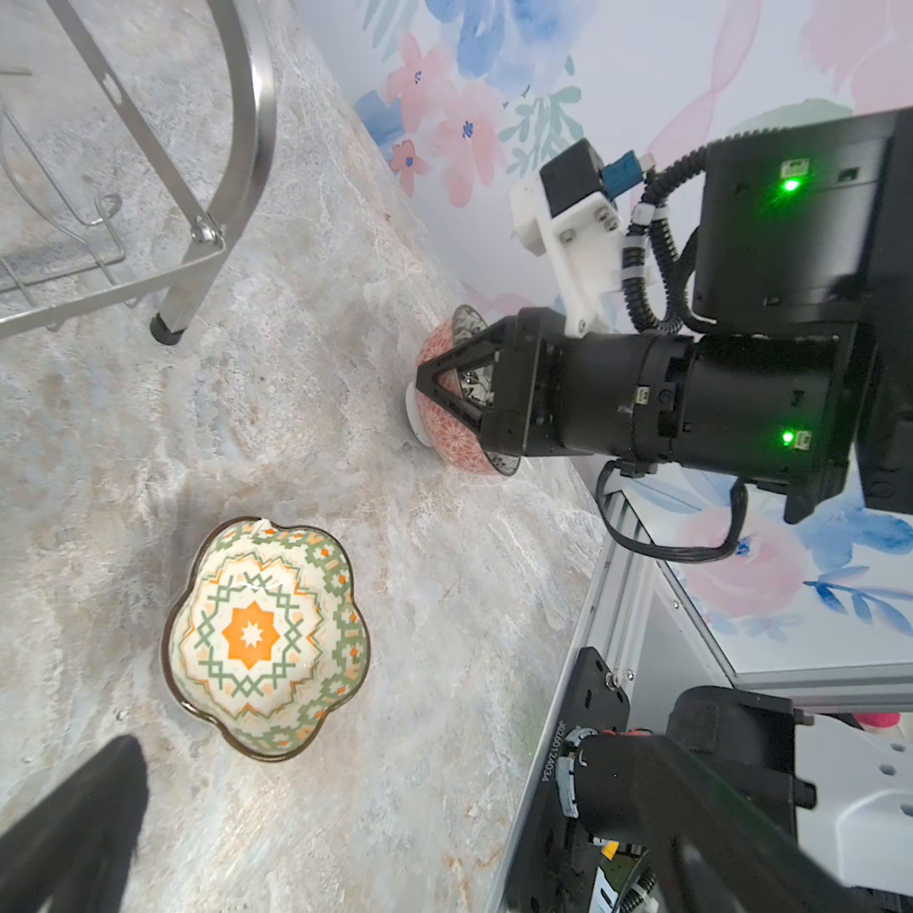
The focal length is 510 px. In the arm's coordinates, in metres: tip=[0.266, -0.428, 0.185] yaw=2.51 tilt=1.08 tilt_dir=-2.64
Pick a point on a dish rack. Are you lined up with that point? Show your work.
Dish rack: at (233, 158)
Where the gripper would land, going straight down: (135, 754)
Gap right in the image ≈ -0.034 m, ignoring height (the point only appears right of the landing spot because of the viewpoint)
Gap up in the image ≈ 0.192 m
Image right, in the arm's axes = (cos(yaw), sin(yaw)) = (cos(2.51), sin(2.51)) = (-0.807, 0.590)
Image up, in the arm's axes = (-sin(yaw), cos(yaw)) = (-0.590, -0.807)
Move = gap right * image right + gap up * image up = -0.034 * (-0.807, 0.590) + 0.192 * (-0.590, -0.807) = (-0.086, -0.175) m
Target = tip + move = (0.266, -0.428) + (-0.086, -0.175) = (0.180, -0.603) m
Length of the move = sqrt((-0.086)^2 + (-0.175)^2) = 0.195 m
Lined up (within 0.02 m)? 0.195 >= 0.02, so no
